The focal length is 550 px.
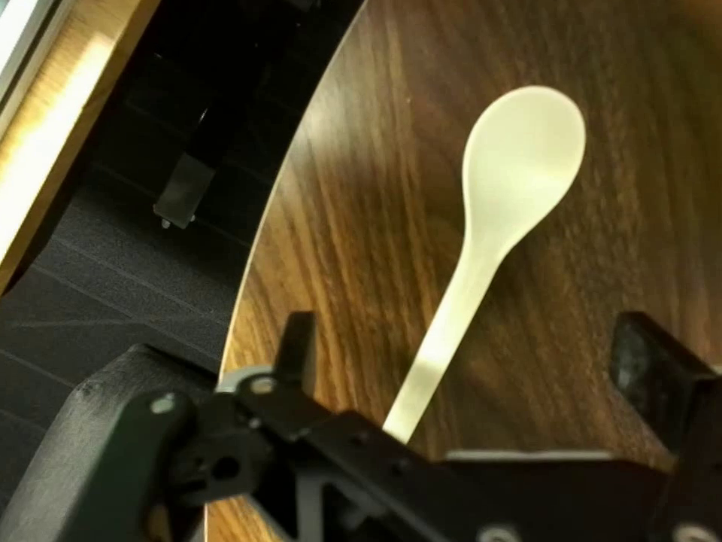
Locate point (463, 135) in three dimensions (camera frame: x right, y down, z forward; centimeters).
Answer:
(3.4, -4.5, 18.5)

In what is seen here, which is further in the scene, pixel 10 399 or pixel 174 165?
pixel 10 399

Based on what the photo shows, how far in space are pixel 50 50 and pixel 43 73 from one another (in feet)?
0.054

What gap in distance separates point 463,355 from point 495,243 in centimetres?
4.4

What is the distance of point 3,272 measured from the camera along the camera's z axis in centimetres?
41.4

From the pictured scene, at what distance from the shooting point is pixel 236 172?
1.188m

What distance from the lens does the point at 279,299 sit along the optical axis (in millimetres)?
191

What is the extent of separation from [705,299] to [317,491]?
17.2 centimetres

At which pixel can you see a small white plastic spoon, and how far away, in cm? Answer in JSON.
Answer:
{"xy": [486, 245], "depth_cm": 18.2}

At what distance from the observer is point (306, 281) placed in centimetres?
19.1

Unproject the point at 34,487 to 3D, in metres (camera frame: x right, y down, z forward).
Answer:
(-0.553, 0.367, 0.932)

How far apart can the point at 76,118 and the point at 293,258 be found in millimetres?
285

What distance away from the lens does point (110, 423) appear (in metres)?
0.920

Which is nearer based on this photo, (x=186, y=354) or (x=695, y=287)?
(x=695, y=287)

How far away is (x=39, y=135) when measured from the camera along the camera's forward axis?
0.386 m

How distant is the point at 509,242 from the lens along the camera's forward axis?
18.2cm

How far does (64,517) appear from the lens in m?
0.919

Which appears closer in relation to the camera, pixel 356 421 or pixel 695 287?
pixel 356 421
